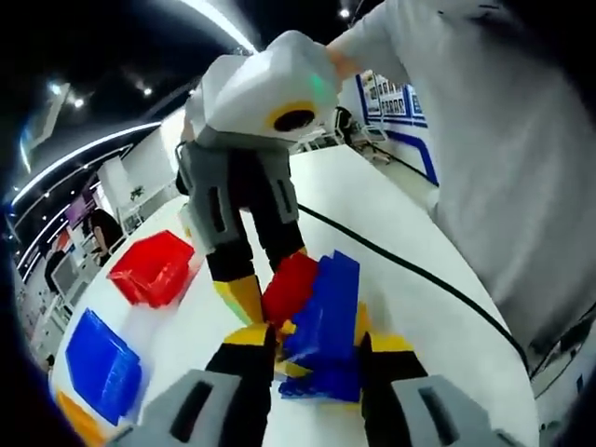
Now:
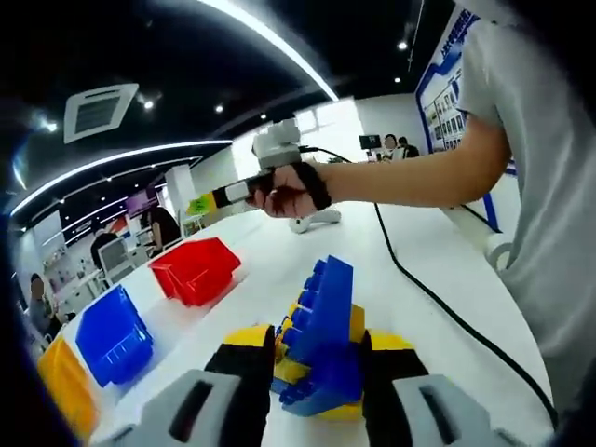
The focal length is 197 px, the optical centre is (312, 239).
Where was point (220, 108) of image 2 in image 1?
[148, 91]
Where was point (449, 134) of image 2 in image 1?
[385, 95]
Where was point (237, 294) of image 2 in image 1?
[198, 284]
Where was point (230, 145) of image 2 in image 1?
[159, 127]
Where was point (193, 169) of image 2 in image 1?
[124, 160]
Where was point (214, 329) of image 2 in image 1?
[190, 324]
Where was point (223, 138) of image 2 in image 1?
[152, 121]
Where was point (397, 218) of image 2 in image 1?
[337, 182]
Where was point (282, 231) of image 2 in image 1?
hidden
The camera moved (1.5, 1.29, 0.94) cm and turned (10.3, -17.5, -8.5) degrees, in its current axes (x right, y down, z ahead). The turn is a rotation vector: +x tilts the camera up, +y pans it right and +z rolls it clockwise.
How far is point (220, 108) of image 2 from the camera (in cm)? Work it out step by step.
Same point in image 1: (148, 91)
Lens distortion: too large to triangulate
Estimated depth ≈ 293.4 cm
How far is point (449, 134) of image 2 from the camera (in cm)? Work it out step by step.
Same point in image 1: (385, 95)
Lens distortion: too large to triangulate
Estimated depth ≈ 238.9 cm
